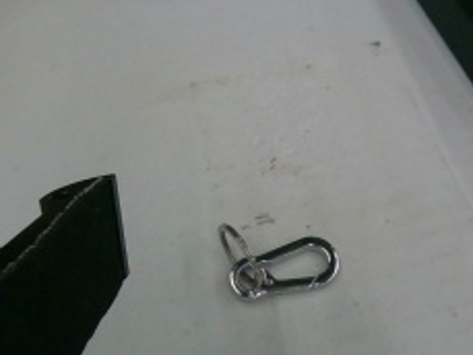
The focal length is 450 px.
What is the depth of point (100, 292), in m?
0.084
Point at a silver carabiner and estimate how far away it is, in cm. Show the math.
Position in the image: (255, 283)
Edge pixels: (231, 260), (333, 276)
Span in the image = √((333 - 231)² + (276 - 260)²) = 103 px
True span ≈ 4.6 cm
Depth = focal length · true span / span in the image = 450 · 4.6 / 103 = 20.1 cm
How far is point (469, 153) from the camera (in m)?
0.239
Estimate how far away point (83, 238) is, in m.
0.080
